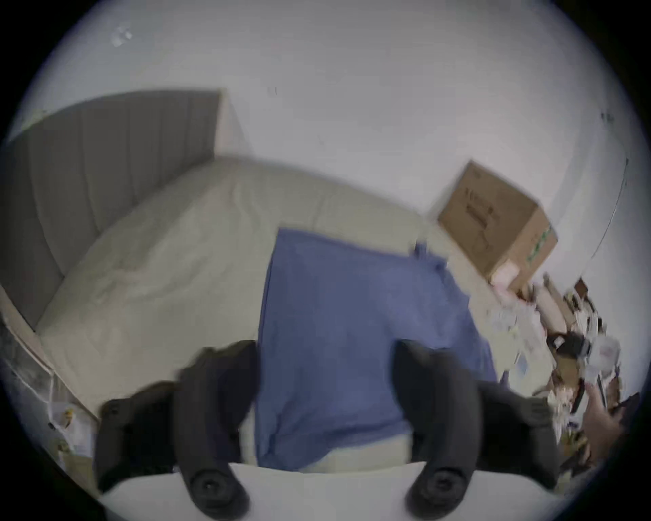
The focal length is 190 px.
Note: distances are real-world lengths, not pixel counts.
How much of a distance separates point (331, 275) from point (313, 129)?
0.849 meters

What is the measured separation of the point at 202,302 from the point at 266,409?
0.204 m

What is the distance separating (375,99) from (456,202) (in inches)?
32.71

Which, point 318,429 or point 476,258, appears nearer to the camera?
point 318,429

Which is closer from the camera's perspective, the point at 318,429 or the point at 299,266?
the point at 318,429

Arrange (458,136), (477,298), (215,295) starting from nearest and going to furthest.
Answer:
(215,295) → (477,298) → (458,136)

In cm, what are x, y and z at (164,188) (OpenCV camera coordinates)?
(-57.0, -25.7, 49.5)

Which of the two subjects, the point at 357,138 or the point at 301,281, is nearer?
the point at 301,281

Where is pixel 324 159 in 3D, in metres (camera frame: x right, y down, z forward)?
(-0.007, -0.571, 0.988)

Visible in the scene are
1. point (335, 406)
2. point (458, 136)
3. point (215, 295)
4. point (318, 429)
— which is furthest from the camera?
point (458, 136)

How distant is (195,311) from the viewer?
27.0 centimetres

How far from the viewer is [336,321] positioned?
0.366 metres

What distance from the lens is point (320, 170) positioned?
1027 millimetres

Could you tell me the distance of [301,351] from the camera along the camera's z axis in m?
0.304

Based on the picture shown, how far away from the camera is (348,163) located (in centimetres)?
100.4

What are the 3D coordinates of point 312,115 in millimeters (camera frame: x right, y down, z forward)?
(-70, -762, 818)

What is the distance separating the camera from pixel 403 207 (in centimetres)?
107.6

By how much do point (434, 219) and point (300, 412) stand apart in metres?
1.383

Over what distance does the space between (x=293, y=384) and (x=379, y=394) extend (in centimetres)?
14.5

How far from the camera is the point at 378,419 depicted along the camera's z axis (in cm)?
23.0

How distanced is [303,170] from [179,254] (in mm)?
859

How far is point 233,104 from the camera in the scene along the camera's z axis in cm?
72.9

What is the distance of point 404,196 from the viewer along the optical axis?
3.730 ft
